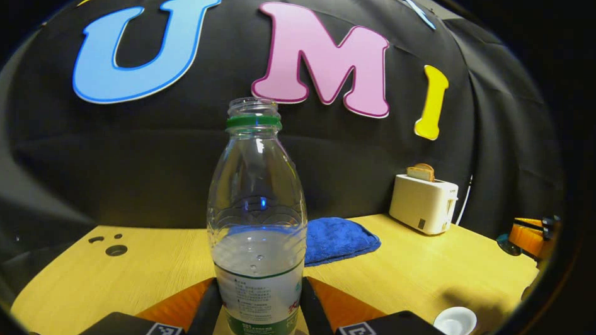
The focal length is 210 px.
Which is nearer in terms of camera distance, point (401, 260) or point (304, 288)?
point (304, 288)

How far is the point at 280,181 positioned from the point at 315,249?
319mm

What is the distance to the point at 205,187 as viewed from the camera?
0.381 metres

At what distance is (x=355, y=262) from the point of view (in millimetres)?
352

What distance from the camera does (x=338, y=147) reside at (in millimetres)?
458

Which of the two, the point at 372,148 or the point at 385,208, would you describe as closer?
the point at 372,148

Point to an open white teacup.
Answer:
(455, 323)

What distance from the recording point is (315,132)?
0.424 metres

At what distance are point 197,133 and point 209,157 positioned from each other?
59 mm

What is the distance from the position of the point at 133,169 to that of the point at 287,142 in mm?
325

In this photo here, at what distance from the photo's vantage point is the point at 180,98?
0.301 meters

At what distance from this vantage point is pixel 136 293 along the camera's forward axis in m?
0.169

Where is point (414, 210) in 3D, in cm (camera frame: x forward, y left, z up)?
(51.7, -35.5, -13.0)

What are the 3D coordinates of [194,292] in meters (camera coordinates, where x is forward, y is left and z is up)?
(0.090, 0.061, -0.089)

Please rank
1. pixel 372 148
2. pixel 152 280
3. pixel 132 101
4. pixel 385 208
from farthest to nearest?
pixel 385 208 → pixel 372 148 → pixel 132 101 → pixel 152 280

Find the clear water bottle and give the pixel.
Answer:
(256, 210)

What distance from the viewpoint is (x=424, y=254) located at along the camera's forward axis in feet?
1.212

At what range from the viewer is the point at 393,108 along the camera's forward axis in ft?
1.572

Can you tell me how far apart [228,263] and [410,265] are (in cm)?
40.8
